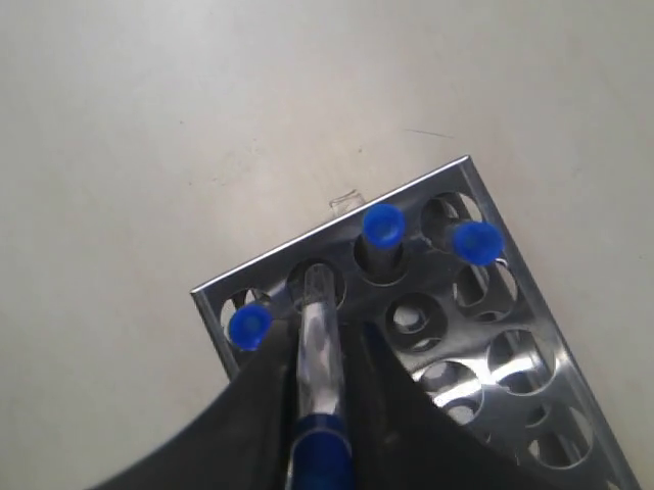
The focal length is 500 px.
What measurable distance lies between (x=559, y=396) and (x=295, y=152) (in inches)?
6.49

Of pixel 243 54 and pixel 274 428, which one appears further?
pixel 243 54

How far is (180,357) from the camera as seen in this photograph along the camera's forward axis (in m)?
0.264

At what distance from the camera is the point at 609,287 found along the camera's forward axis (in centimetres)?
25.1

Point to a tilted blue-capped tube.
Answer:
(319, 342)

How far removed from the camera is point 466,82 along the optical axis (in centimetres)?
26.1

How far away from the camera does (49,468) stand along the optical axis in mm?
265

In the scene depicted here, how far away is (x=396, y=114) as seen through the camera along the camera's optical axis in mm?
262

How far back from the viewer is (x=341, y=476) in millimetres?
77

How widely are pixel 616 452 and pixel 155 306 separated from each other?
0.212 metres

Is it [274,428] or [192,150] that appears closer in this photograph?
[274,428]

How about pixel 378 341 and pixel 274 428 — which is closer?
pixel 274 428

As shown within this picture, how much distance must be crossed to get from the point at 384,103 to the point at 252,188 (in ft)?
0.269

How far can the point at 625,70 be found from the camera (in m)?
0.256

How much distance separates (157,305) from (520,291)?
183 millimetres

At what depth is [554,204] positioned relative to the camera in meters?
0.255

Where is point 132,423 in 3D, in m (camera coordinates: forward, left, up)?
(0.264, 0.100, -0.104)

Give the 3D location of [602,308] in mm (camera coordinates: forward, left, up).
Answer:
(251, -136, -42)
